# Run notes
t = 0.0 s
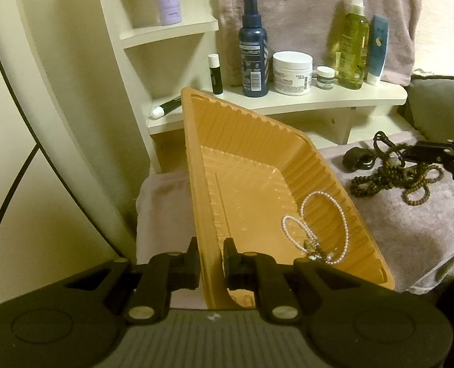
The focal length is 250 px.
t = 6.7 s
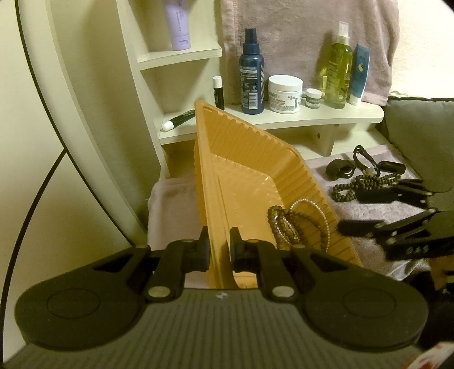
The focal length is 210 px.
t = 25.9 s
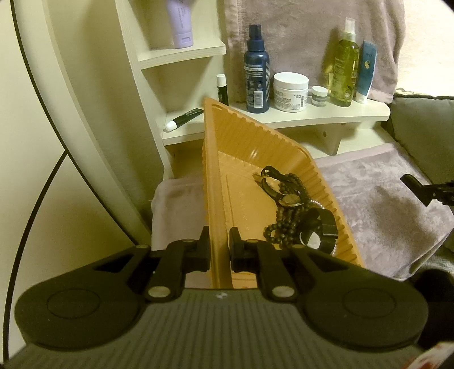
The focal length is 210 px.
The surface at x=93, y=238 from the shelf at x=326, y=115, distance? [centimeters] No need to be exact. 55
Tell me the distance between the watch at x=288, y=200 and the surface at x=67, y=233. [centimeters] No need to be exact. 40
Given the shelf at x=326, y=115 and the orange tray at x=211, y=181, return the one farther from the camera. shelf
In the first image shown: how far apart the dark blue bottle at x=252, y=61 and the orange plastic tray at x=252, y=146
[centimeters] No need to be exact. 13
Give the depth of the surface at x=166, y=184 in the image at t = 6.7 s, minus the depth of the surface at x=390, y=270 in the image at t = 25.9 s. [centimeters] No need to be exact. 16
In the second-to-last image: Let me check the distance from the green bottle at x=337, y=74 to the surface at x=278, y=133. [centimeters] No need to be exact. 20
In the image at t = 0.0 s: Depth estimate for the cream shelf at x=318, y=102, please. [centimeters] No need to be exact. 35
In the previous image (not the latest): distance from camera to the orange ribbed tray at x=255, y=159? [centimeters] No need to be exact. 35
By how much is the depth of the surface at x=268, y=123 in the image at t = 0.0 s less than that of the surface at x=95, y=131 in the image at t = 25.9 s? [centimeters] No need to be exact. 6
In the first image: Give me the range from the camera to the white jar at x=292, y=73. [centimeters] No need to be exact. 33
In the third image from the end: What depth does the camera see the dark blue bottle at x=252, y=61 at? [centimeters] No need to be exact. 32
